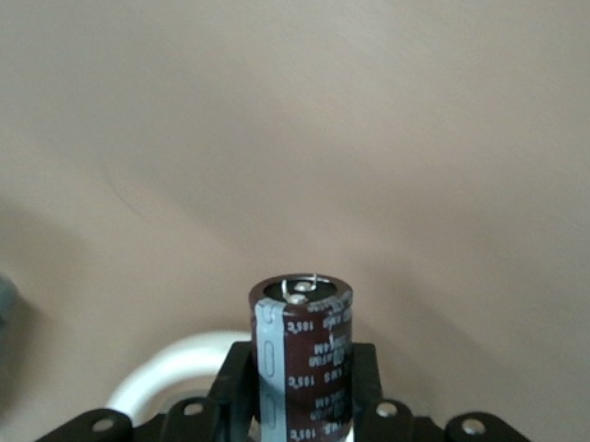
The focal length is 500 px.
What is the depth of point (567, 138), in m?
0.214
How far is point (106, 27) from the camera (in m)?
0.252
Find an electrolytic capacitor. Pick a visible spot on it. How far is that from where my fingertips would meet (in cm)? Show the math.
Where the fingertips would meet: pixel (301, 388), depth ≈ 16.4 cm
Electrolytic capacitor: pixel (301, 362), depth ≈ 13.3 cm
Ahead = object depth - fingertip depth = 13.3 - 16.4 = -3.1 cm
Right of the fingertips ≈ 0.2 cm
Down from the fingertips ≈ -1.9 cm
Distance = √(ahead² + right² + down²) = √((-3.1)² + 0.2² + (-1.9)²) = 3.6 cm
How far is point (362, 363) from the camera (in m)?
0.143
